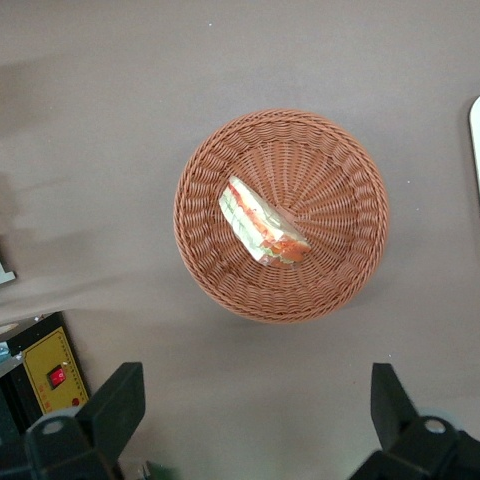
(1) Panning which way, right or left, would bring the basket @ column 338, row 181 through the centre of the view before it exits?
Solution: right
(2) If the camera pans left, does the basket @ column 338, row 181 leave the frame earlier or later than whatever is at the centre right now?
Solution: earlier
